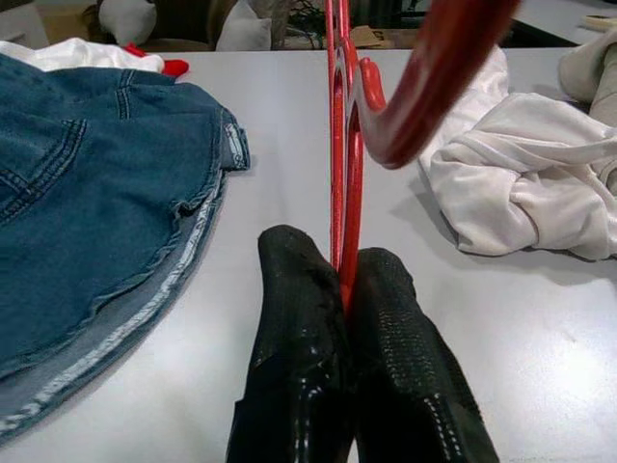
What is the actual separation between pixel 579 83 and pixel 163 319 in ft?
1.53

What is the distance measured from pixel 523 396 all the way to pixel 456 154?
0.16m

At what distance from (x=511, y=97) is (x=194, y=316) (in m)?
0.27

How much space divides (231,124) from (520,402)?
11.48 inches

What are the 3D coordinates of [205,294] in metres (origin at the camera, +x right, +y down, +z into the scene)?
(-0.063, 0.039, 0.234)

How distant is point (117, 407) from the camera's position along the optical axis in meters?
0.18

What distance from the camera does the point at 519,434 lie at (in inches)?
6.75

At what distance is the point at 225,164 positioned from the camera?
33.0 centimetres

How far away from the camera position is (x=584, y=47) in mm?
396

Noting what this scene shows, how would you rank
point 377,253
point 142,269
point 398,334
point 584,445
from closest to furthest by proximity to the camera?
point 398,334 → point 377,253 → point 584,445 → point 142,269

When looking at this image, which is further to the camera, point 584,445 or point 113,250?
point 113,250

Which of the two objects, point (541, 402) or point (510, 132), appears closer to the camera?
point (541, 402)

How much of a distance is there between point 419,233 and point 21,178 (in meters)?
0.28

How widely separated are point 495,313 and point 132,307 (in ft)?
0.69

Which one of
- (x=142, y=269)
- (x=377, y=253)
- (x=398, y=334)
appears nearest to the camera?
(x=398, y=334)

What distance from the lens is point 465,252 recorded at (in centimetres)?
26.1

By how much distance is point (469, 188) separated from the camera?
0.852ft

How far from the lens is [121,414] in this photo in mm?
180

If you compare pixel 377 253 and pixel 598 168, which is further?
pixel 598 168

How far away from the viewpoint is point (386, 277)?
78mm

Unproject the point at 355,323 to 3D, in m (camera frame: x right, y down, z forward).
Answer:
(0.008, 0.017, 0.072)

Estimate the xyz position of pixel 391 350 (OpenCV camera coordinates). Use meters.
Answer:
(0.013, 0.019, 0.061)

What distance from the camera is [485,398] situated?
184mm
